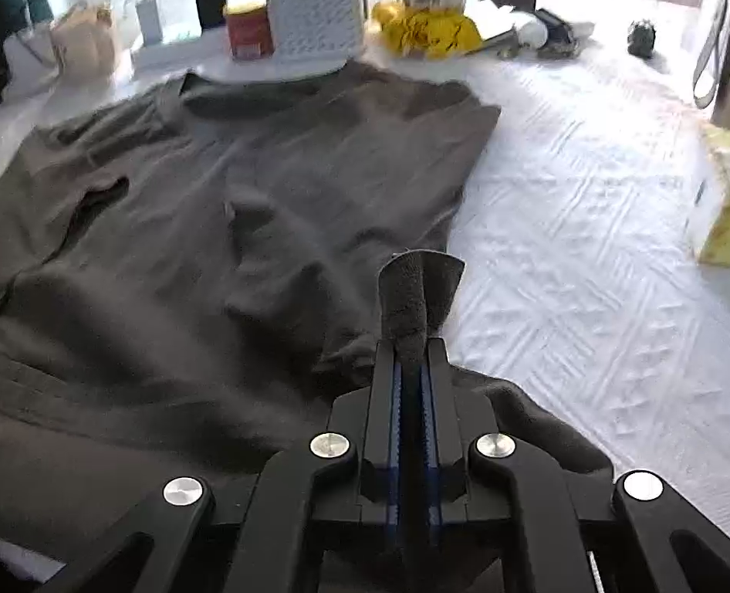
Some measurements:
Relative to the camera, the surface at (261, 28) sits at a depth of 0.441 metres.
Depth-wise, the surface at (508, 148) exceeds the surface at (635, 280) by 0.087 metres.
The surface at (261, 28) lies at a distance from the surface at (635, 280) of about 0.434 metres.
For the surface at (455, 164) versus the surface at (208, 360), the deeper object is the surface at (455, 164).
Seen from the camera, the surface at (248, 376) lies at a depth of 0.213 metres.
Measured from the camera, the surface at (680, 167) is 0.284 metres away.
